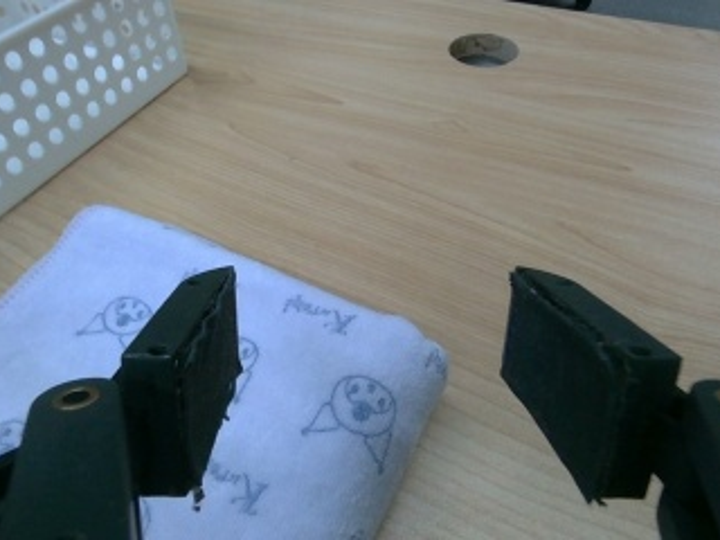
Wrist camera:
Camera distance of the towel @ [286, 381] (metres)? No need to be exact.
0.16 metres

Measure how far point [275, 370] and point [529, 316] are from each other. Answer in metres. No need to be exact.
0.09 metres

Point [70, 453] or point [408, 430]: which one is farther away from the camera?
point [408, 430]

